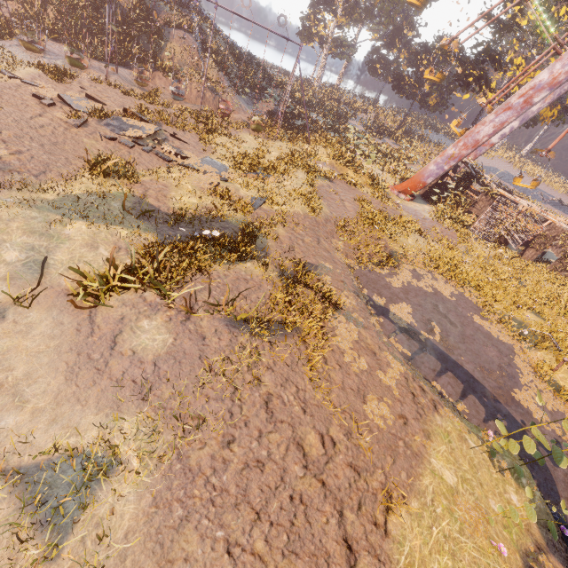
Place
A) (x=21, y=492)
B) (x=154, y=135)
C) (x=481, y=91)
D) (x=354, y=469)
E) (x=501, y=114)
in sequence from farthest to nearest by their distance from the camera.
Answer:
(x=481, y=91), (x=501, y=114), (x=154, y=135), (x=354, y=469), (x=21, y=492)

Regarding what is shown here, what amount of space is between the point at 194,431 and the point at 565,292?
81.7 ft

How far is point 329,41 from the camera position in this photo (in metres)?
47.7

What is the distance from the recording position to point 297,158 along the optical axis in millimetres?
18312

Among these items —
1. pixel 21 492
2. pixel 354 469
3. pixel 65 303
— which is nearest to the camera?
pixel 21 492

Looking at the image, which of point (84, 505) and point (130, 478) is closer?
point (84, 505)

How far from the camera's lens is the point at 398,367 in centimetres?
840

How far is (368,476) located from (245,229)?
8.29 m

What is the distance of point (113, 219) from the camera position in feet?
28.3

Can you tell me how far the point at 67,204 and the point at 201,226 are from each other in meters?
3.89

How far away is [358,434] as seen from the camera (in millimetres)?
6336

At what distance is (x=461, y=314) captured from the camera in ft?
43.2

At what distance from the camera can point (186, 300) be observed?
671cm

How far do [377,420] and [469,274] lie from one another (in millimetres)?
13445

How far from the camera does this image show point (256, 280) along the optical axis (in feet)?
29.4

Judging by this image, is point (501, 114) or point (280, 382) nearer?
point (280, 382)

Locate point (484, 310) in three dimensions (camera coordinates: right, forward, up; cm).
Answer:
(1012, 1436, -132)

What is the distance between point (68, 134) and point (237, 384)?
42.5ft

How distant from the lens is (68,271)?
679 cm

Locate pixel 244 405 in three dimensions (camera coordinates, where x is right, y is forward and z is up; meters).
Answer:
(-0.83, 5.93, -2.53)

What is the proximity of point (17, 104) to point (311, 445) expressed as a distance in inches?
691

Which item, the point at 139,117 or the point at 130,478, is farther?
the point at 139,117

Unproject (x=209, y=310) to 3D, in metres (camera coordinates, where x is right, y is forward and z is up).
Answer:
(-1.96, 7.44, -0.69)
